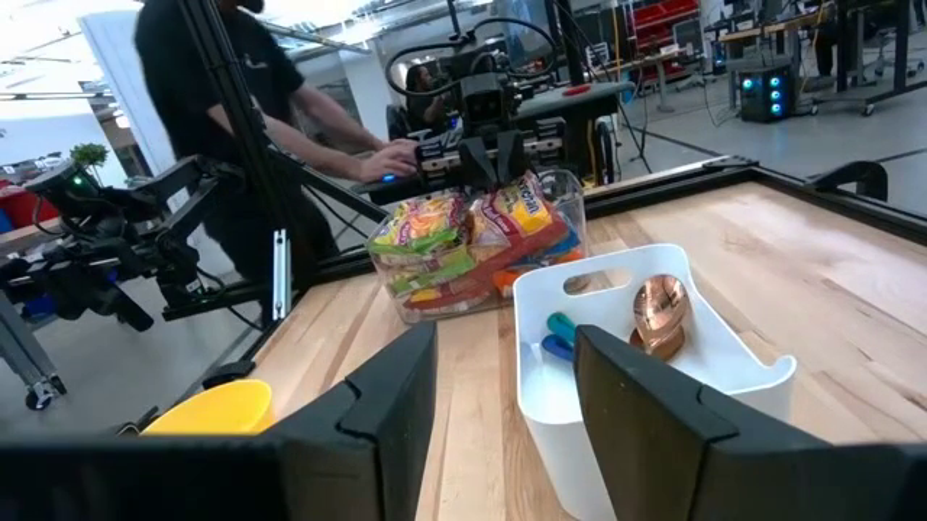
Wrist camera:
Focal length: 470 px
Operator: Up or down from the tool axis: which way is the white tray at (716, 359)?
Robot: down
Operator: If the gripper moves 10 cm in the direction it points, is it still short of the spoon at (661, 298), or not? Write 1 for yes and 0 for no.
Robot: 1
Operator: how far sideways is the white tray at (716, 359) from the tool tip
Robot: right: 17.0 cm
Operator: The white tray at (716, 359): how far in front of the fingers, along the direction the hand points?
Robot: around 19.6 cm
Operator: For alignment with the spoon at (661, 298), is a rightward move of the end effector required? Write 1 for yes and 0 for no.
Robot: 1
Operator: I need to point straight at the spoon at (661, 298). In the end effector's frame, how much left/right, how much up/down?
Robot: right: 14.7 cm; down: 10.3 cm
